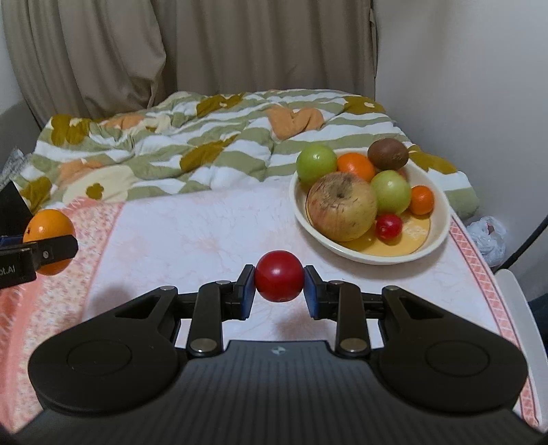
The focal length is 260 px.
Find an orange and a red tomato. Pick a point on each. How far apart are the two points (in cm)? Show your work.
Orange: pixel (351, 163), depth ≈ 31.0 cm
Red tomato: pixel (278, 272), depth ≈ 13.0 cm
Gap in the image plane ≈ 13.1 cm
Depth gap = 31.0 − 13.0 = 18.0 cm
Straight-line distance = √(gap in the image plane² + depth gap²) = √(13.1² + 18.0²) = 22.3 cm
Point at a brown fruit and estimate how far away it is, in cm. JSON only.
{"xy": [387, 153], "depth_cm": 29.4}
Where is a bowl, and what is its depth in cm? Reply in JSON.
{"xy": [440, 217], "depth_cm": 26.5}
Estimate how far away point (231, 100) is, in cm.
114.8
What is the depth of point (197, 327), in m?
0.067
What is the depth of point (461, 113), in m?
0.650
